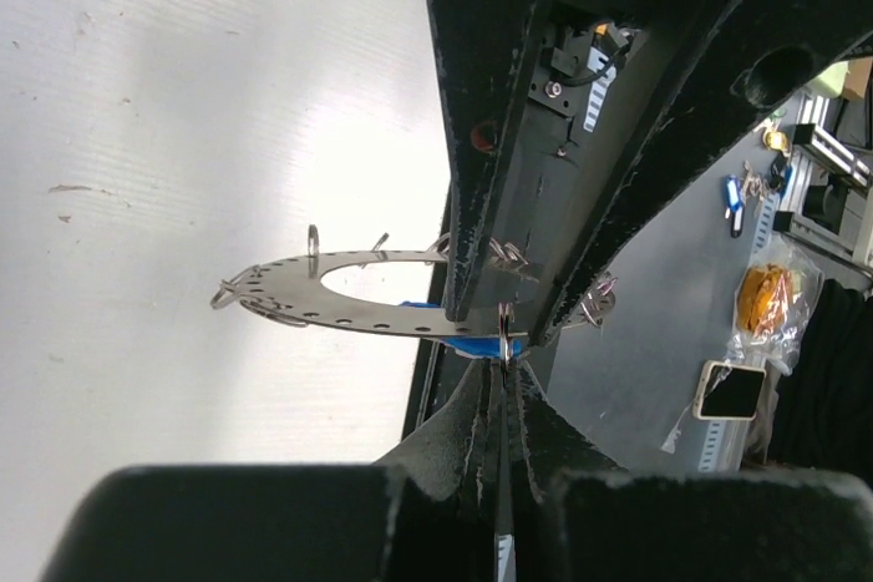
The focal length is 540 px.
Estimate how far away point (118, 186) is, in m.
0.302
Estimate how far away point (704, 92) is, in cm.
7.9
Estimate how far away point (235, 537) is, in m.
0.031
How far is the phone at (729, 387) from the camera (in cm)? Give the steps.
Real size ≈ 8.0 cm
Opposite edges: (723, 419), (734, 365)
Size in the image = √((734 - 723)² + (419 - 365)²) = 55 px
Depth = focal length · real size / size in the image = 540 · 8.0 / 55 = 78.5 cm
